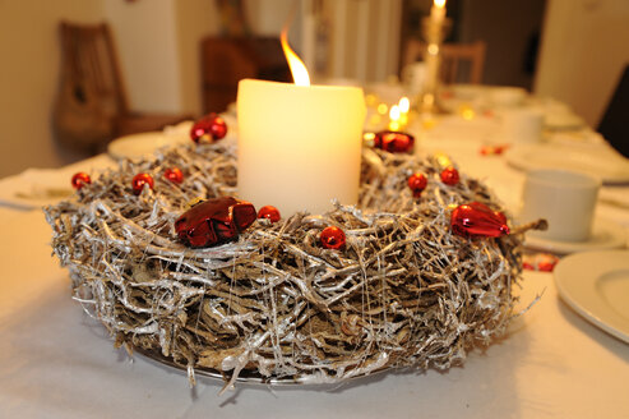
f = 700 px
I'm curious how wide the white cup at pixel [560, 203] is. That'd be about 8.2 cm.
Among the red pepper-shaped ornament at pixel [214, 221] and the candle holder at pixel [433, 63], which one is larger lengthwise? The bigger one is the candle holder.
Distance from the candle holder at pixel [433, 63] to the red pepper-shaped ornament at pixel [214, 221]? roughly 137.4 cm
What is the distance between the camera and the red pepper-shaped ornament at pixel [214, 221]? I'd estimate 48.2 cm.
